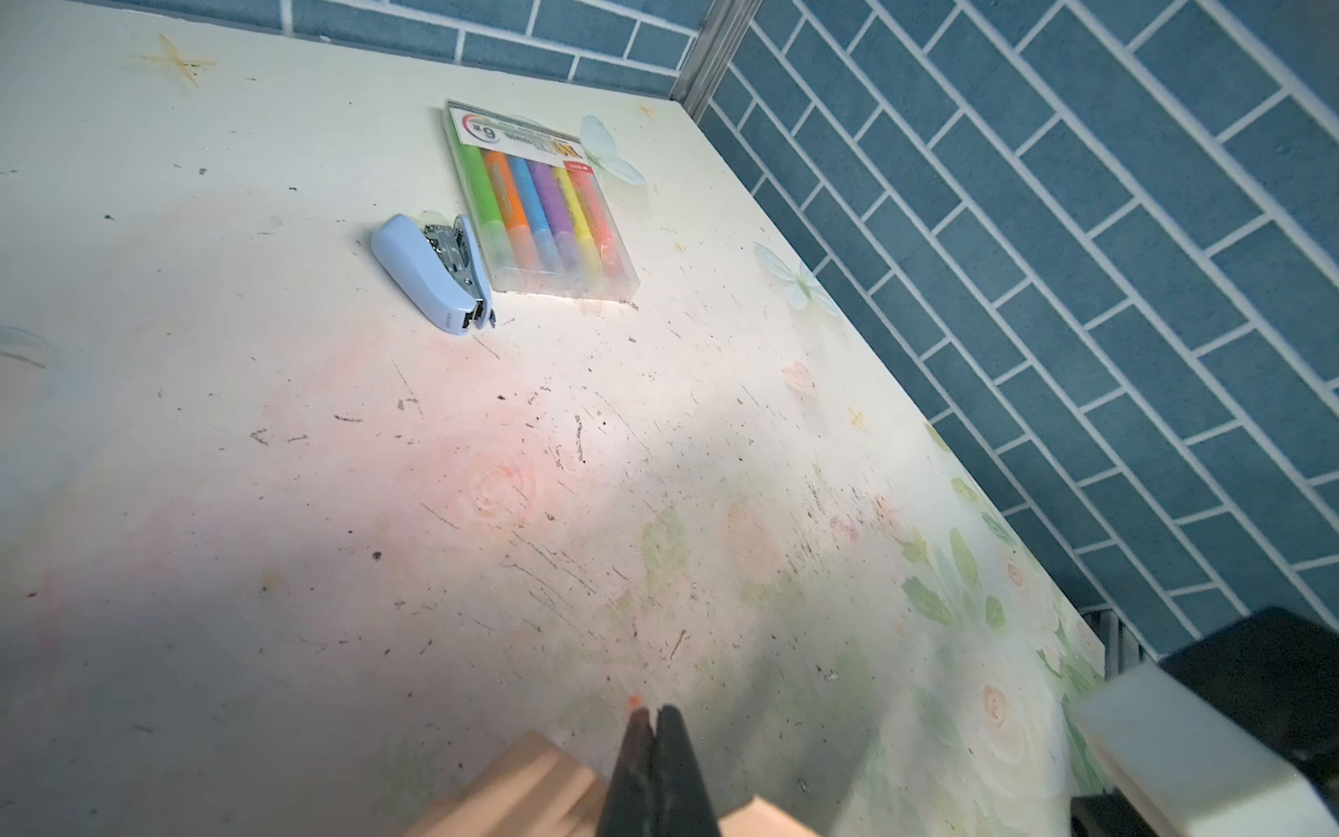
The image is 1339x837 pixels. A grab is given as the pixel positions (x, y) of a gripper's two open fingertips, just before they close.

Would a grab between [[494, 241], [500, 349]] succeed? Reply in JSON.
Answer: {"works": false, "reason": "slips"}

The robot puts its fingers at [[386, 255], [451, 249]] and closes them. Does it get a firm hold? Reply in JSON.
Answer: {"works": false, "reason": "too_narrow"}

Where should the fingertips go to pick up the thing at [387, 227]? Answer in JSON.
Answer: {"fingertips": [[370, 291], [497, 280]]}

